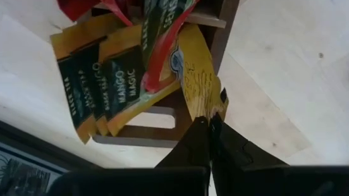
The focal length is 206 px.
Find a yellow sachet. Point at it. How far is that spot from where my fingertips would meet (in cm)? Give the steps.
Where the fingertips would meet: pixel (204, 121), depth ≈ 11.0 cm
Yellow sachet: pixel (199, 84), depth ≈ 9.8 cm
Ahead = object depth - fingertip depth = 9.8 - 11.0 = -1.2 cm
Right of the fingertips ≈ -0.4 cm
Down from the fingertips ≈ -2.0 cm
Total distance = √(ahead² + right² + down²) = √((-1.2)² + (-0.4)² + (-2.0)²) = 2.4 cm
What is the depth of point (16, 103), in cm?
18.1
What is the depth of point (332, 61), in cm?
17.8
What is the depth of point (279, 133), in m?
0.233
